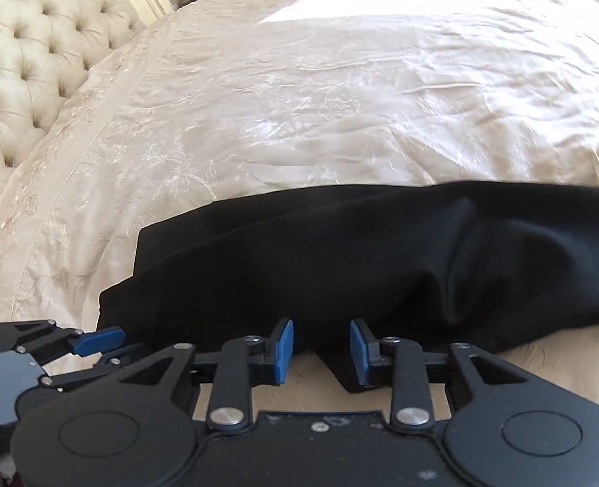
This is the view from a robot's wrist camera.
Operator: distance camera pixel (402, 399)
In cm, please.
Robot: 6.0 cm.
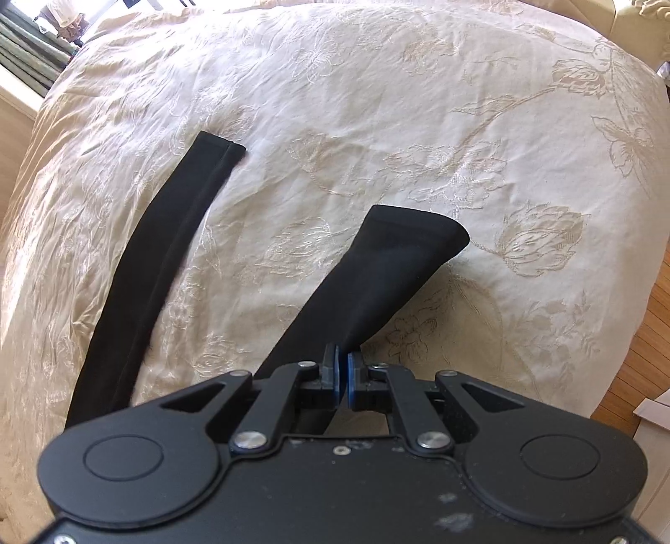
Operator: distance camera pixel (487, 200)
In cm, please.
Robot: 20.5 cm.
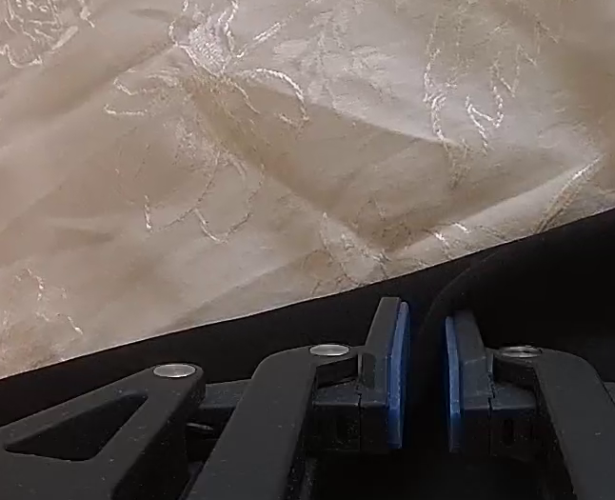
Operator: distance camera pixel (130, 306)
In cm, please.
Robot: 21.4 cm.
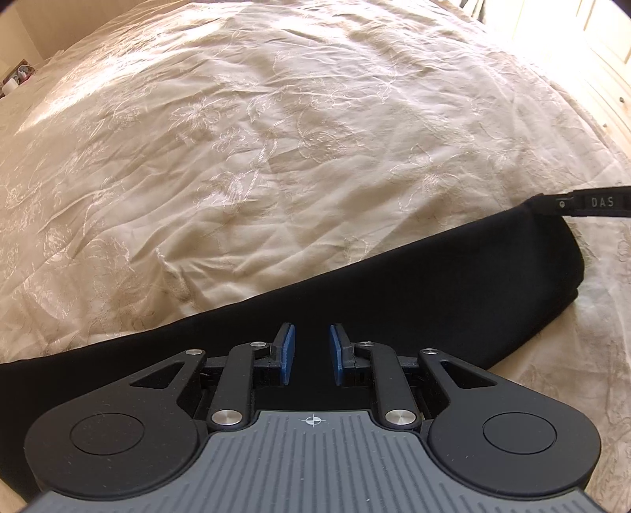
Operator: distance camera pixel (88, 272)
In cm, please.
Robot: 23.2 cm.
